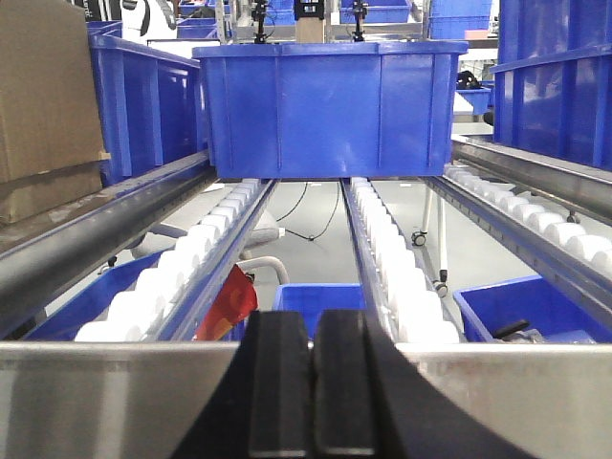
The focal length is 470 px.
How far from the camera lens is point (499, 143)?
92.7 centimetres

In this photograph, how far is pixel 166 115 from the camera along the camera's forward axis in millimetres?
667

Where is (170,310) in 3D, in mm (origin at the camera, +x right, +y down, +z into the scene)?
(-80, 58, 284)

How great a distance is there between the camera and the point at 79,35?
475 mm

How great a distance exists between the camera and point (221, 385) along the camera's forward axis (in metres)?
0.084

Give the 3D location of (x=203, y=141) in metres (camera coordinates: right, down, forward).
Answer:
(-0.201, -0.141, 0.935)

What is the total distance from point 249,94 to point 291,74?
0.204 ft

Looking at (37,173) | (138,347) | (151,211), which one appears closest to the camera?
(138,347)

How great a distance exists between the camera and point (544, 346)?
164mm

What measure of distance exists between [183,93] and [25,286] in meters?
0.524

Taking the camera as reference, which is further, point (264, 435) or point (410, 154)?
point (410, 154)

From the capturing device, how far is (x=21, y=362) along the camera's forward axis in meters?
0.173

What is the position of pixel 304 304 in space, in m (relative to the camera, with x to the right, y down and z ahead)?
(-0.003, 0.300, 1.540)

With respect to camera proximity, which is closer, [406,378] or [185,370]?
[406,378]

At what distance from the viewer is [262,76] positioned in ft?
2.056

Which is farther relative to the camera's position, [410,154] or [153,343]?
[410,154]

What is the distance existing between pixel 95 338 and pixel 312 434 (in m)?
0.205

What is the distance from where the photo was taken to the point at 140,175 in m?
0.569

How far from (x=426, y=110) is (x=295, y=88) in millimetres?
174

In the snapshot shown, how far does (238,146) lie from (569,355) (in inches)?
21.90

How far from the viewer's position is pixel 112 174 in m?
0.537

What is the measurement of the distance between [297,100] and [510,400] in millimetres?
530

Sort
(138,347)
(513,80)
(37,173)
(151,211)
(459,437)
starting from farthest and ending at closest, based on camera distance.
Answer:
(513,80)
(151,211)
(37,173)
(138,347)
(459,437)
